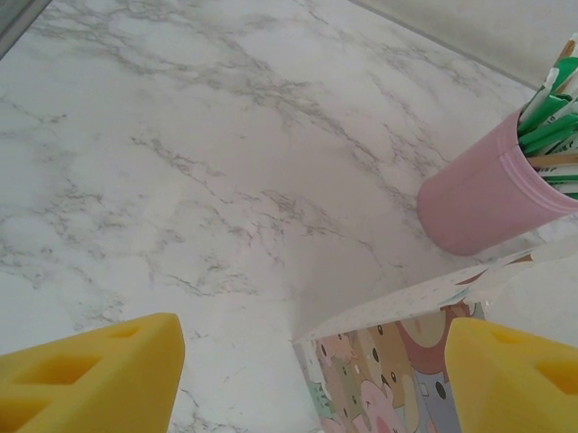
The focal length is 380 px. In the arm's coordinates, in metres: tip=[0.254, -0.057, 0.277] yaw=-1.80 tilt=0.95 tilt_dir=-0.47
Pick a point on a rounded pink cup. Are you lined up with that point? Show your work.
Rounded pink cup: at (488, 198)
Spot straight below the gripper: (221, 364)
Gap right in the picture ≈ 0.216 m
Gap up in the picture ≈ 0.145 m
Picture right, in the arm's axes = (cos(yaw), sin(yaw)) = (cos(-1.80), sin(-1.80)) = (-0.227, -0.974)
Picture up, in the arm's axes = (-sin(yaw), cos(yaw)) = (0.974, -0.227)
Move = gap right × picture right + gap up × picture up = 0.216 × (-0.227, -0.974) + 0.145 × (0.974, -0.227) = (0.092, -0.243) m
Target = tip + move = (0.254, -0.057) + (0.092, -0.243) = (0.346, -0.300) m
Length of the move = √(0.092² + (-0.243)²) = 0.260 m
Lined up (within 0.02 m)? 0.260 ≥ 0.02, so no
